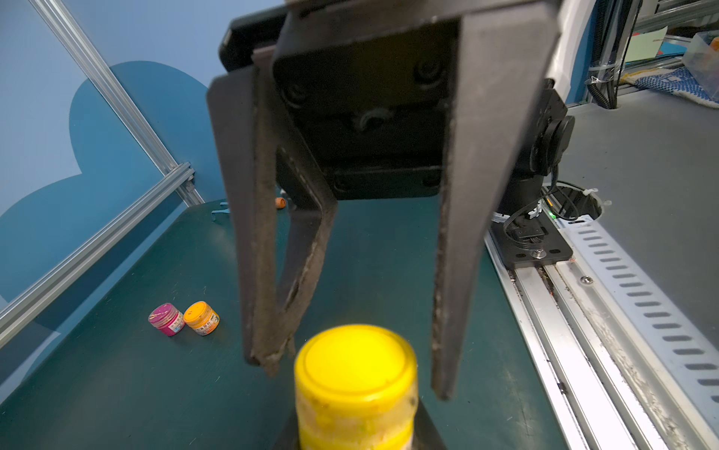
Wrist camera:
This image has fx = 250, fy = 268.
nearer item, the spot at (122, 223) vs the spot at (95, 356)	The spot at (95, 356).
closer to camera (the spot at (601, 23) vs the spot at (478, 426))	The spot at (478, 426).
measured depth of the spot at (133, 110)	0.56 m.
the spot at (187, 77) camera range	0.53 m.
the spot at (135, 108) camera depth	0.57 m.
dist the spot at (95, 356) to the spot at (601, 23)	0.99 m.
